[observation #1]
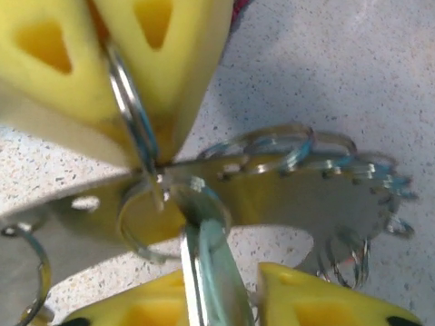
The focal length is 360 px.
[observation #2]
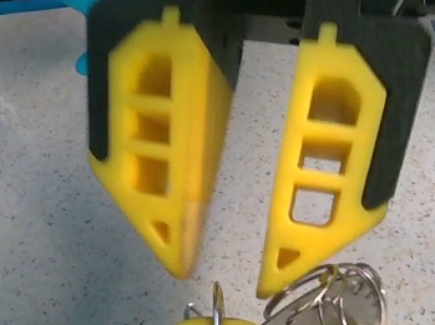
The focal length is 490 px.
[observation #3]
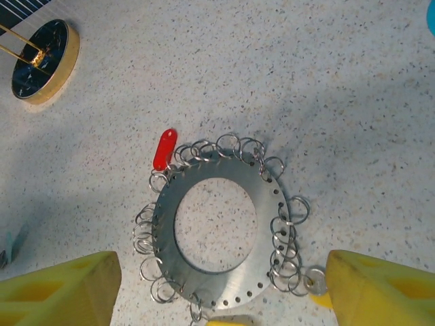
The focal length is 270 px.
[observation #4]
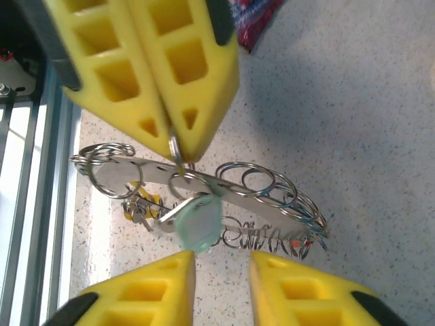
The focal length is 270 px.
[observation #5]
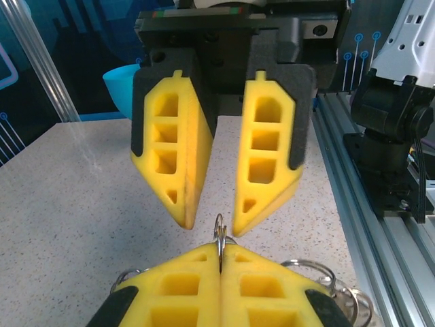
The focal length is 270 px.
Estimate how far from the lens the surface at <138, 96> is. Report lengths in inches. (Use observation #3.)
13.3
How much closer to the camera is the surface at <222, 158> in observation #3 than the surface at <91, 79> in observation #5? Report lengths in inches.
19.3
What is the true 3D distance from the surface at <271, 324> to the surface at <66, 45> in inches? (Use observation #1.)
2.2
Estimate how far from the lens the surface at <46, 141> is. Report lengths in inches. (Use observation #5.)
26.8
